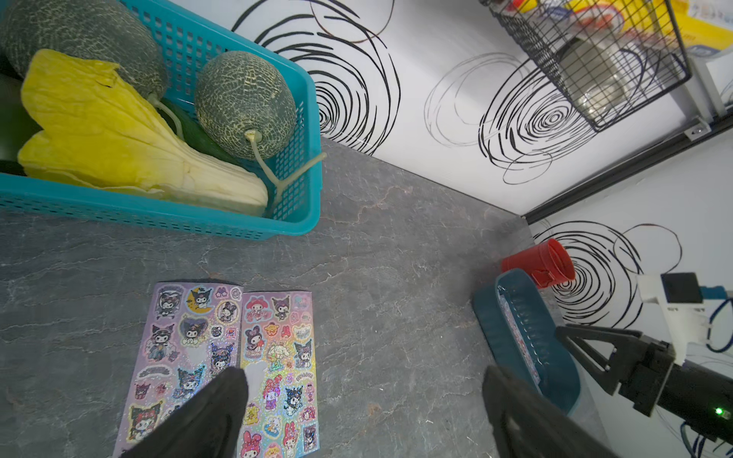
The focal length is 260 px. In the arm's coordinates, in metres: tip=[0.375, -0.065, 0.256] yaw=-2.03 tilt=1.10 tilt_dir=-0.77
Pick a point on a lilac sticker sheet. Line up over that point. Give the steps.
Lilac sticker sheet: pixel (189, 345)
Where the gripper would land: (245, 390)
Error right in the image ≈ -0.064 m
Error up in the image ≈ 0.037 m
Image right, in the arm's axes = (cos(yaw), sin(yaw)) = (cos(-2.03), sin(-2.03)) = (-0.443, -0.896)
Image up, in the arm's axes = (-sin(yaw), cos(yaw)) = (0.896, -0.443)
Move = error right * image right + error up * image up = -0.064 * (-0.443, -0.896) + 0.037 * (0.896, -0.443) = (0.062, 0.041) m
Target = tip + move = (0.375, -0.065) + (0.062, 0.041) = (0.437, -0.024) m
Distance to move = sqrt(0.062^2 + 0.041^2) = 0.074 m
Lined up before the move (within 0.02 m)? 0.074 >= 0.02, so no
